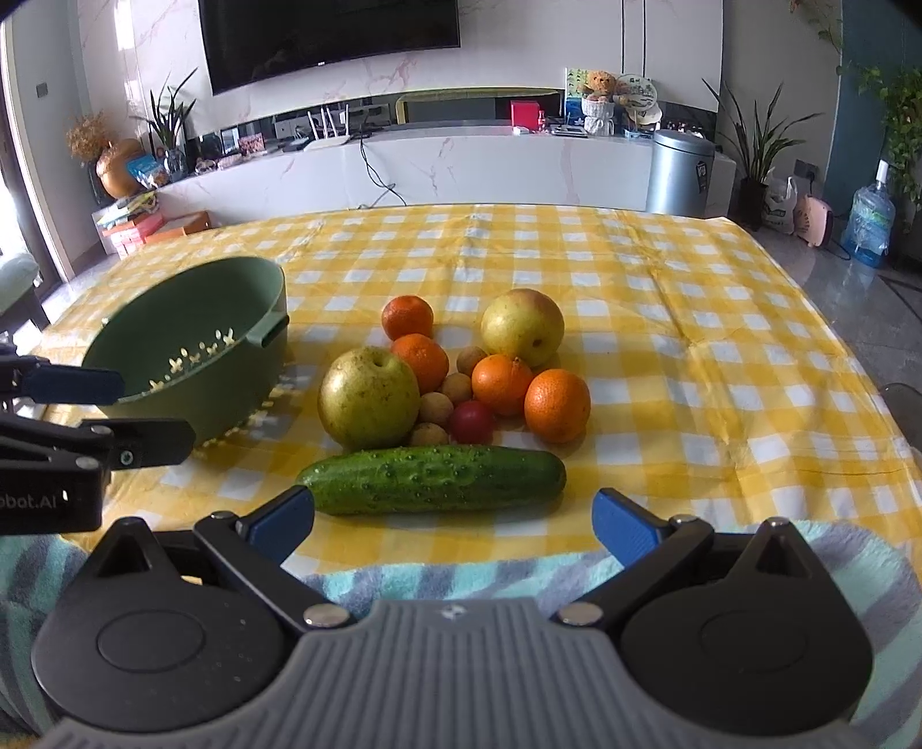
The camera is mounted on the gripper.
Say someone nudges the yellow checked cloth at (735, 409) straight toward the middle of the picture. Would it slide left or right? left
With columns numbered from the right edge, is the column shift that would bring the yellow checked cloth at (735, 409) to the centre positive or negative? positive
